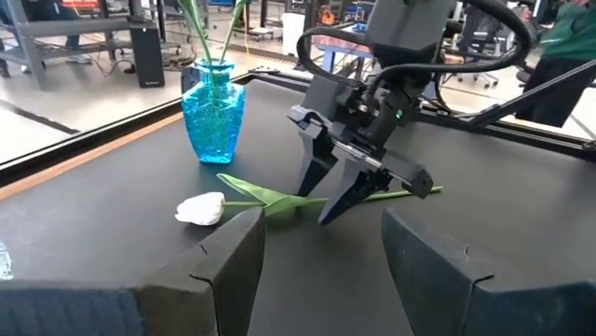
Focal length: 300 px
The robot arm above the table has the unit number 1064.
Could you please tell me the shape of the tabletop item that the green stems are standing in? A vase shape with a narrowed neck
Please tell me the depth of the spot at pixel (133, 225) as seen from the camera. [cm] 29.7
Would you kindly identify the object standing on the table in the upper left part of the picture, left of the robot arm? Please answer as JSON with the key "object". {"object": "blue glass vase"}
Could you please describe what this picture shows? A robot gripper reaches down to the stem of a white tulip lying on a dark table, near a blue glass vase holding green stems, with a workshop-like room in the background.
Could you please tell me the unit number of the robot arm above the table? Unit number 1064
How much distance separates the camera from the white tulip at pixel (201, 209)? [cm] 30.1
